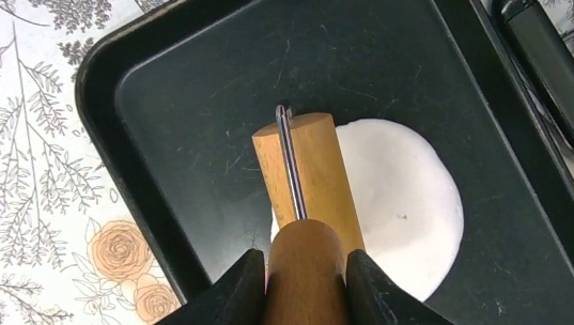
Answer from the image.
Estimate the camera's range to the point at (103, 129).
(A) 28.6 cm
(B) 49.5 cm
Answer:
A
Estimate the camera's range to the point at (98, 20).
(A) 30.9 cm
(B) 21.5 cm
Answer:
A
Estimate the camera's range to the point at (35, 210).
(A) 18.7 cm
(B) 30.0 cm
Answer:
B
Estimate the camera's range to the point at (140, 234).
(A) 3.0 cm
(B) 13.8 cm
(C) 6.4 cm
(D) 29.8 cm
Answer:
D
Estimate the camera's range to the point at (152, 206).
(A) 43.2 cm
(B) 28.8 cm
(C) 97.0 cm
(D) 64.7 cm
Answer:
B
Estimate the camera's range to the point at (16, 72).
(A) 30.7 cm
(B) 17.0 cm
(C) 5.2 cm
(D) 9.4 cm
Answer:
A
